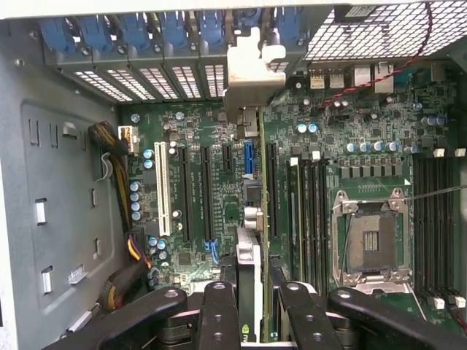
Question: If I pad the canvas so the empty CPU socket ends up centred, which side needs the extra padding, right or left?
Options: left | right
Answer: right

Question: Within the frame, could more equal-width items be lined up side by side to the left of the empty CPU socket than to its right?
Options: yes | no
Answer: yes

